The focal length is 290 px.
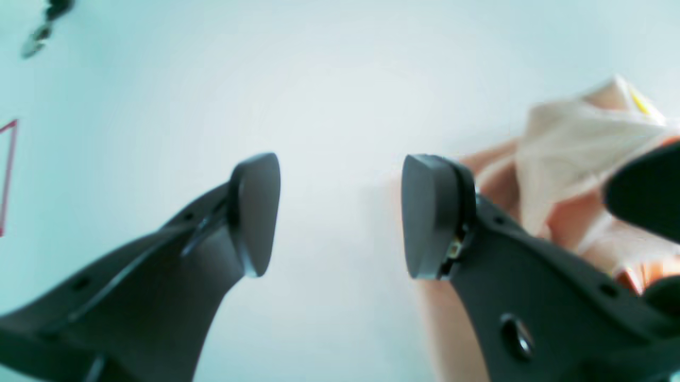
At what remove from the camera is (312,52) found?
29.0cm

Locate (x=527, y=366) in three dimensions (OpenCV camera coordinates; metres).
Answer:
(0.041, 0.039, 0.064)

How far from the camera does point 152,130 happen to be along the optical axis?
28.9cm

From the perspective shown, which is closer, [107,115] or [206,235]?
[206,235]

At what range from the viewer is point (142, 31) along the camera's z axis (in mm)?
333

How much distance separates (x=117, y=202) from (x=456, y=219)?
31.0 centimetres

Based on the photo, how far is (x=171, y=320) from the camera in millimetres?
66

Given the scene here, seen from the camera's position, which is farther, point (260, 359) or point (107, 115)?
point (107, 115)

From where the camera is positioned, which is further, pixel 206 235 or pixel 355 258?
pixel 355 258

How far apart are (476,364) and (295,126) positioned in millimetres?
241

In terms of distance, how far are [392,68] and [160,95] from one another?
0.240m

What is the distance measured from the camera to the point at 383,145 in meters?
0.254

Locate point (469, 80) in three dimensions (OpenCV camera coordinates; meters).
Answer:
(0.112, -0.104, 0.261)

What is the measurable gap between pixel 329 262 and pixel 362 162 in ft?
0.295

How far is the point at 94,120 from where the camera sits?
30.2 centimetres

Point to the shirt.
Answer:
(563, 154)

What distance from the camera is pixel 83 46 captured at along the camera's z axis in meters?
0.340

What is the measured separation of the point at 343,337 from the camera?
21.5cm
